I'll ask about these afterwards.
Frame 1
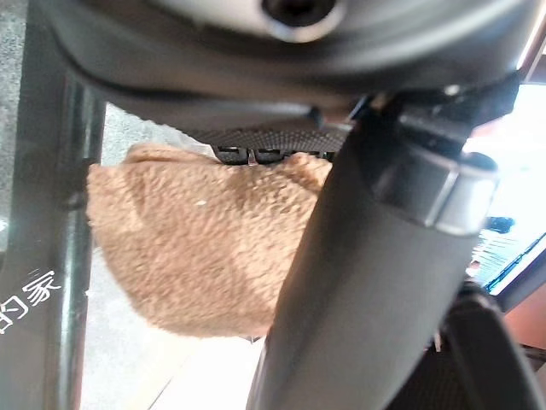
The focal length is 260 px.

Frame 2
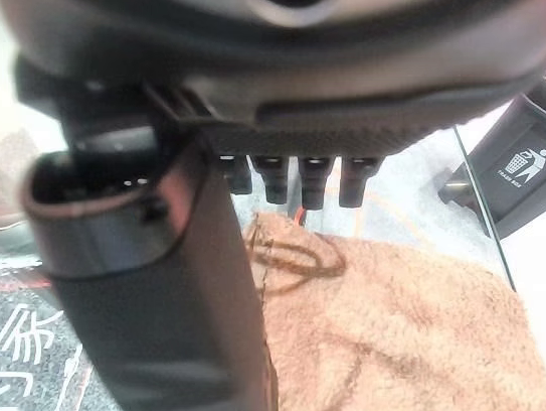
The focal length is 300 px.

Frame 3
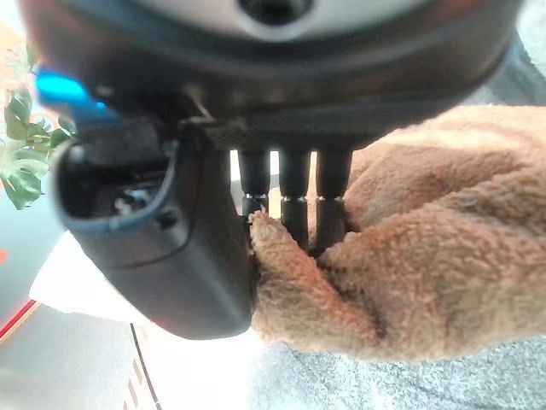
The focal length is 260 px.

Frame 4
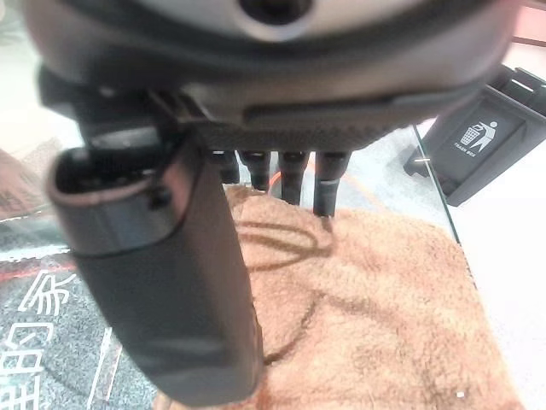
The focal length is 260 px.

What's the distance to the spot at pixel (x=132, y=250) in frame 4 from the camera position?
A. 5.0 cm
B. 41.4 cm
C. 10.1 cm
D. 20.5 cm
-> A.
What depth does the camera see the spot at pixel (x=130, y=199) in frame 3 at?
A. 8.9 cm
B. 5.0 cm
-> B.
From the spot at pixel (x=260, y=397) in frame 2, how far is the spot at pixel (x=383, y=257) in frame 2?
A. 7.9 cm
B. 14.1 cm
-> B.
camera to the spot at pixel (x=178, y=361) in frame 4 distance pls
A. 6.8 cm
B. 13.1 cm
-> A.
